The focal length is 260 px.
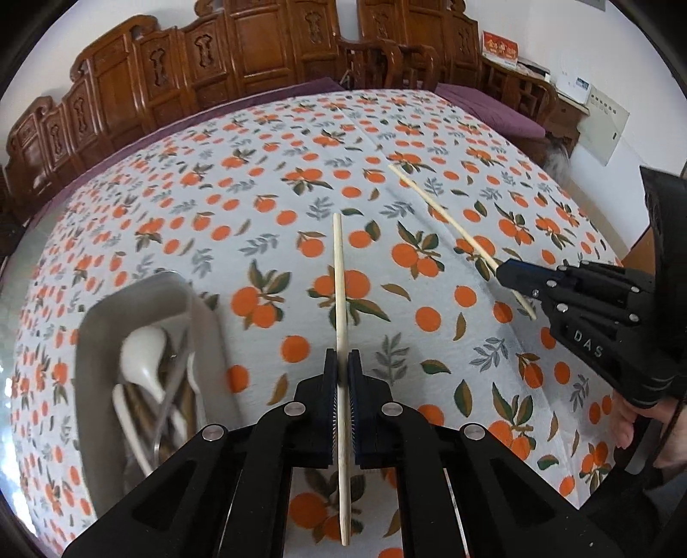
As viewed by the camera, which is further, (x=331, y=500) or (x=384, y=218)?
(x=384, y=218)

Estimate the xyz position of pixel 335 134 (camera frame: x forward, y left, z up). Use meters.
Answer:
(0.353, 0.012, 0.240)

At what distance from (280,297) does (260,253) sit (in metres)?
0.052

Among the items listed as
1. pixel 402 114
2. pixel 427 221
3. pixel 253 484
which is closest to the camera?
pixel 253 484

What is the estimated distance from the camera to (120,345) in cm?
17.3

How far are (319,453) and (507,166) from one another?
1.460ft

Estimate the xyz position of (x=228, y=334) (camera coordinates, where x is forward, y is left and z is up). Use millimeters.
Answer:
(189, 88, -33)

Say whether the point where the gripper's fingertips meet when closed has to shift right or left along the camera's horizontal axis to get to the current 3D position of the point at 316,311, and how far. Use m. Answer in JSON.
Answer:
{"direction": "left", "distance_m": 0.020}

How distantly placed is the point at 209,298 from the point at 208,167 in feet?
0.781

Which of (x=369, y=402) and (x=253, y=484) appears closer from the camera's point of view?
(x=253, y=484)

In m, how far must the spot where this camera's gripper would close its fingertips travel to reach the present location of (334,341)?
0.056

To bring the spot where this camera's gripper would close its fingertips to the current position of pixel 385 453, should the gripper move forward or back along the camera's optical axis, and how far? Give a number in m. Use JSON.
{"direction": "back", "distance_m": 0.066}

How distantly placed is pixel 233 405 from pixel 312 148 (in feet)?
1.082

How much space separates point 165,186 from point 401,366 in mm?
397

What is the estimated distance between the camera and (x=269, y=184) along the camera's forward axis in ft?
0.937

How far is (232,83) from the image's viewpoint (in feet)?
2.611

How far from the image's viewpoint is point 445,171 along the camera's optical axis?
30.1 centimetres

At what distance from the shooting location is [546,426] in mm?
140

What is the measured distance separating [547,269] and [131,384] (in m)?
0.336

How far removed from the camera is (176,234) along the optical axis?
9.81 inches

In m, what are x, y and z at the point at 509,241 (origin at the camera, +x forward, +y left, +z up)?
(0.237, -0.177, 0.054)

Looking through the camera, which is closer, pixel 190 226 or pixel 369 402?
pixel 369 402

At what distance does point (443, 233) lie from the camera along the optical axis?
0.240 metres

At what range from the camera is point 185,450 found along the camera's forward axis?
55 millimetres

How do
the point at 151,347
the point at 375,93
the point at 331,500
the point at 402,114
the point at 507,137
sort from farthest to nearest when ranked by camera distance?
the point at 507,137 > the point at 375,93 > the point at 402,114 > the point at 151,347 > the point at 331,500

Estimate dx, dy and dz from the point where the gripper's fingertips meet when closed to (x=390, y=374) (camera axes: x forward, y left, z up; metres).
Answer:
(0.042, -0.032, -0.022)

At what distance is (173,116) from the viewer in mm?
795
